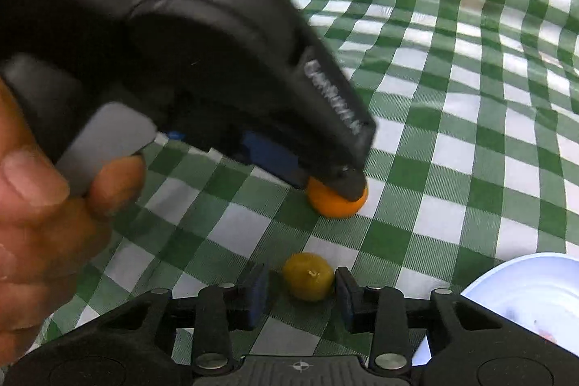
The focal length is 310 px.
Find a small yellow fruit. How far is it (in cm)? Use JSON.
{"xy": [307, 274], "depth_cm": 15.4}
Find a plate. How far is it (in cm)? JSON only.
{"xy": [513, 291], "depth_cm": 14.5}
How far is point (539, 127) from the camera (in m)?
0.22
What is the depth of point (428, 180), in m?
0.21
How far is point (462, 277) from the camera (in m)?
0.17
